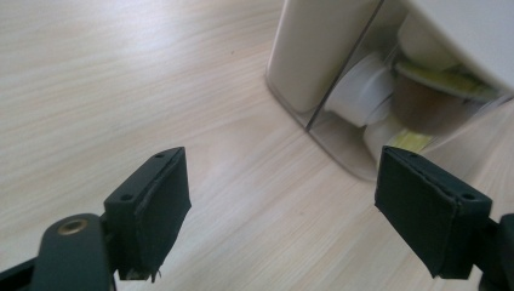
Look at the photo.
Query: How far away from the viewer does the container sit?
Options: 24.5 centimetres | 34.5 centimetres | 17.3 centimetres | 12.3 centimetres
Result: 17.3 centimetres
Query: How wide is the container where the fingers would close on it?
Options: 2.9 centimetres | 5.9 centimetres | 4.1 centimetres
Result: 4.1 centimetres
